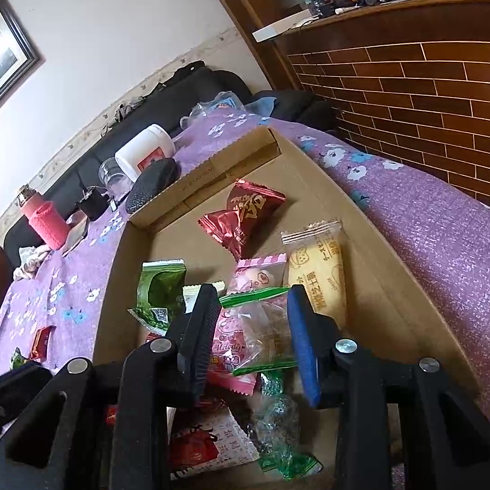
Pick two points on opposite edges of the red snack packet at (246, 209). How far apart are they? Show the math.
Real span ≈ 6.2 cm
Opposite edges: (217, 242), (267, 187)
Span in pixels = √((267 − 217)² + (242 − 187)²) = 74 px
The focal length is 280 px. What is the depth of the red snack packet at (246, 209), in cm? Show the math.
Distance = focal length × real span ÷ span in pixels = 280 × 6.2 ÷ 74 = 23.5 cm
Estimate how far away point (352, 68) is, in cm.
81.9
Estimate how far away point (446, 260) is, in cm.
12.7
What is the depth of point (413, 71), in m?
0.61
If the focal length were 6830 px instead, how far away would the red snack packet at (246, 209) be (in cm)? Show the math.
Distance = focal length × real span ÷ span in pixels = 6830 × 6.2 ÷ 74 = 572.2 cm
